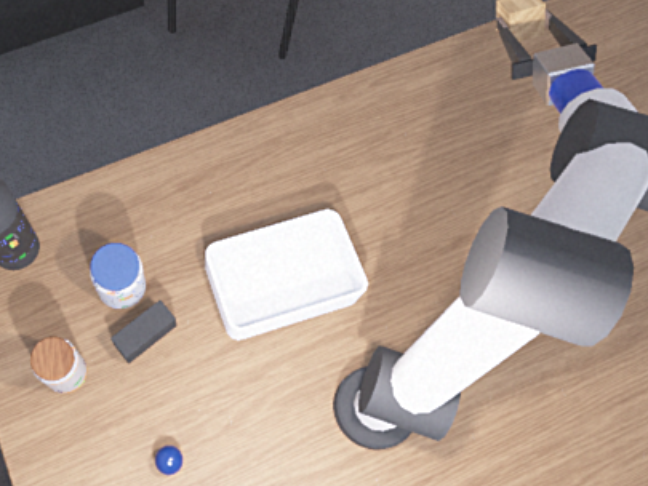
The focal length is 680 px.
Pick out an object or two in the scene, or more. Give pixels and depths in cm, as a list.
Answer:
- bin (284, 274): 105.3 cm
- jar (117, 275): 90.0 cm
- cube (522, 15): 91.3 cm

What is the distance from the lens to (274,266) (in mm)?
1054

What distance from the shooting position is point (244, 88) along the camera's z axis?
2178 millimetres

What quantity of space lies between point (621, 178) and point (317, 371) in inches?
20.34

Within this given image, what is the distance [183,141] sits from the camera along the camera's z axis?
3.619 feet

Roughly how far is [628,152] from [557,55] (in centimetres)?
20.3

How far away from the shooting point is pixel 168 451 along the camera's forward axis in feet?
2.944

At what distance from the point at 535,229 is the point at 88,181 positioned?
0.734 meters

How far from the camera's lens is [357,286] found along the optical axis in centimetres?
104.7

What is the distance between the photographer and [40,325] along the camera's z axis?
3.131 ft

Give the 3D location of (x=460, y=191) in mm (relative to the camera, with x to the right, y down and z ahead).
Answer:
(211, -84, 1163)

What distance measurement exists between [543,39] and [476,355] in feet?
2.734

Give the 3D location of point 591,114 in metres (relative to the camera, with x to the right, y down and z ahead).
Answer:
(0.244, -0.122, 0.698)

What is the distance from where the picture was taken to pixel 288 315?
973mm

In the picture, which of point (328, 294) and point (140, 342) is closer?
point (140, 342)

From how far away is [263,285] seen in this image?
104.0 centimetres
